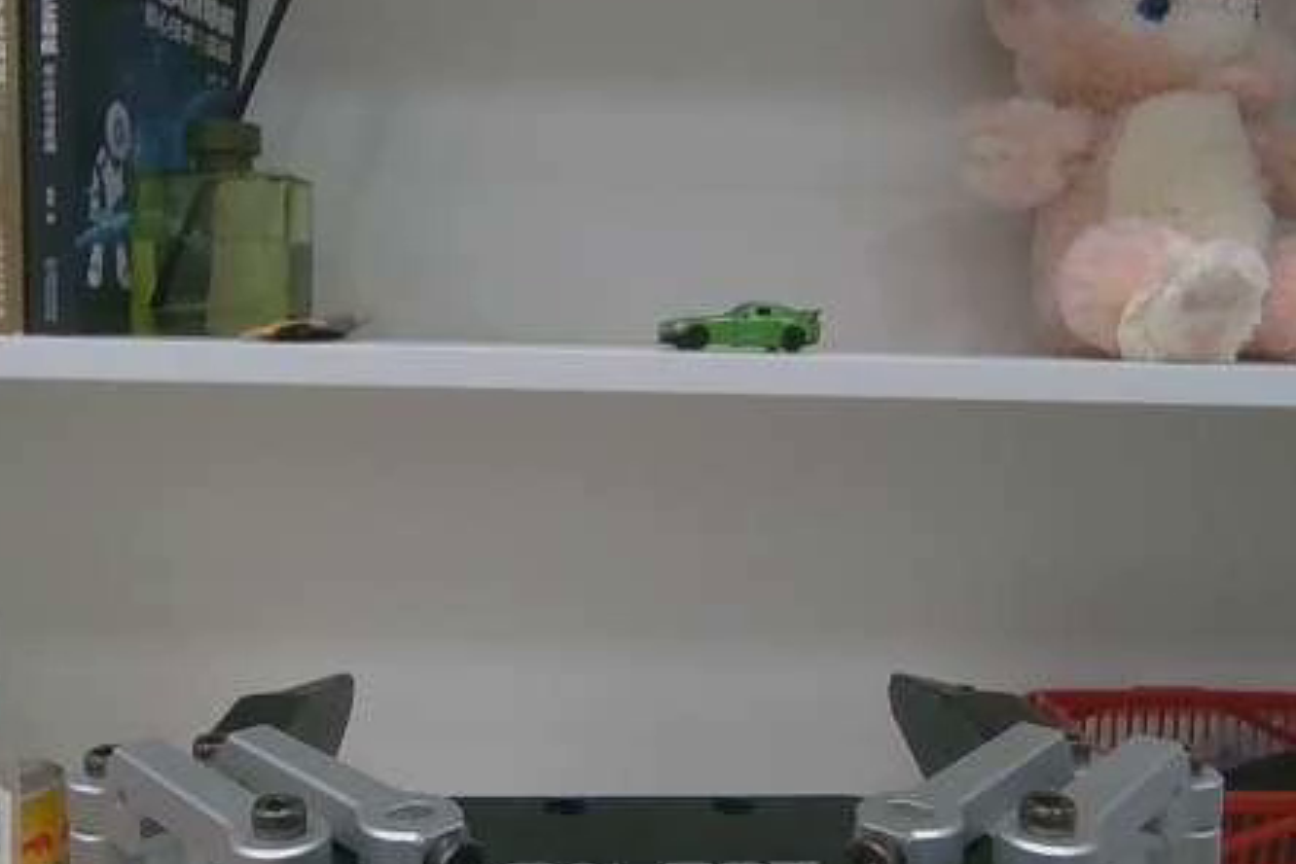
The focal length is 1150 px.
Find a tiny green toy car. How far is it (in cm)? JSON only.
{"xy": [737, 325], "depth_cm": 57.6}
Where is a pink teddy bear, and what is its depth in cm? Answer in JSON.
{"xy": [1189, 159], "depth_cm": 63.4}
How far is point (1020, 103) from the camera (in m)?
0.648
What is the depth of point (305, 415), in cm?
75.6
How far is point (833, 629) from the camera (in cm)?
77.9
